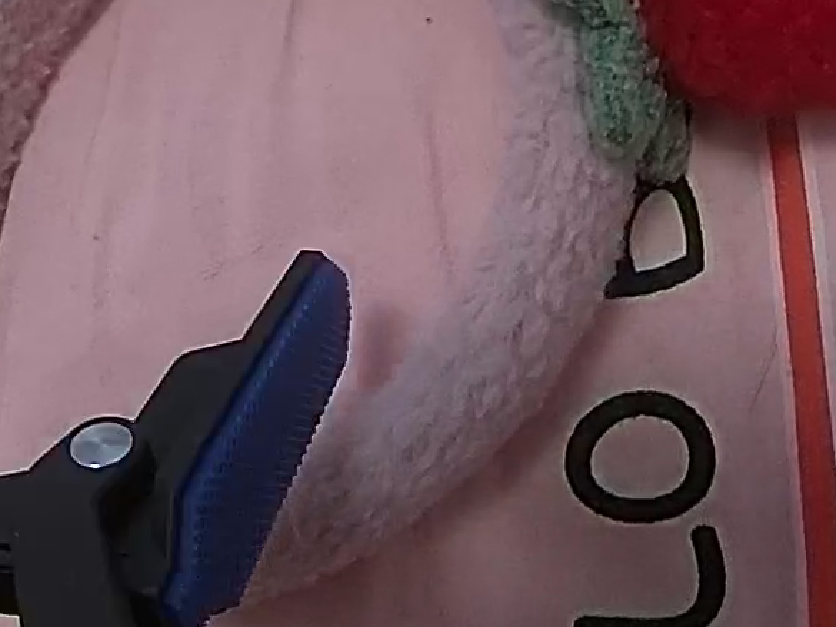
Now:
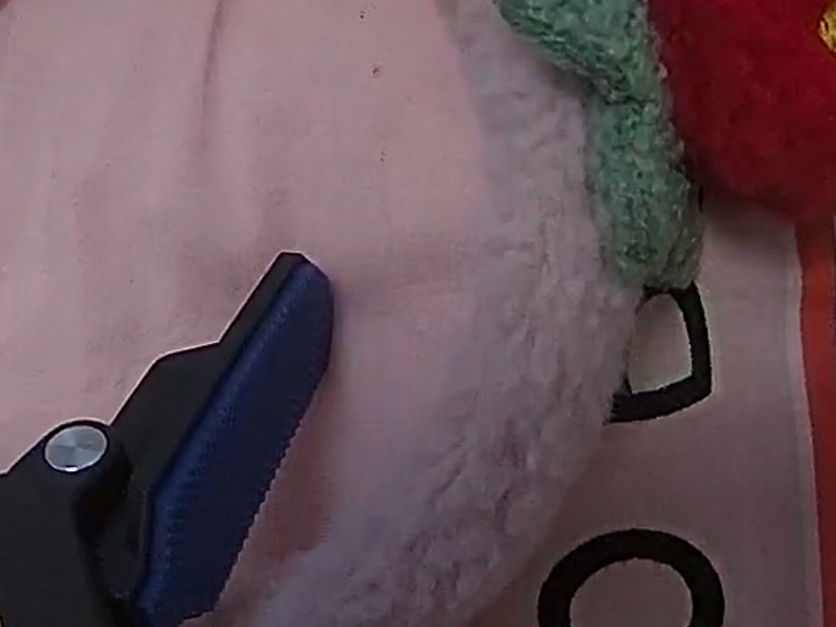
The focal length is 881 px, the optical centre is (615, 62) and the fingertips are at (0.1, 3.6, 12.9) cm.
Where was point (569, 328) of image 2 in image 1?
[566, 196]
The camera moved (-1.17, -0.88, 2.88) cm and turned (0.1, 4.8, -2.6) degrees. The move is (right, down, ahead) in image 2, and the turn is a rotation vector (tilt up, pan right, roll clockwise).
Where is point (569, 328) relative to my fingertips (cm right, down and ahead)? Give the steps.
In image 1: (566, 196)
Lens distortion: small
Without the rotation = (566, 196) rotated by (-0.1, -4.8, 2.6) degrees = (485, 195)
Shift in y = 195 - 328 = -133 px
Pixels from centre = 195 - 62 = 133 px
Depth = (focal length * move down - pixels from centre * move ahead) / shift = (881 * (-0.88) - 133 * 2.88) / (-133) = (-775.28 - 383.04) / (-133) = -1158.32 / (-133) = 8.7 cm
Right of the camera = (x - centre x) * depth / focal length = (569 - 615) * 8.7 / 881 = -0.5 cm
Down from the camera = (y - centre y) * depth / focal length = (328 - 62) * 8.7 / 881 = 2.6 cm
Offset = (right, down, depth) - fingertips = (-0.5, 2.6, 8.7) - (0.1, 3.6, 12.9) = (-0.6, -1.0, -4.2) cm
Between the fingers? no
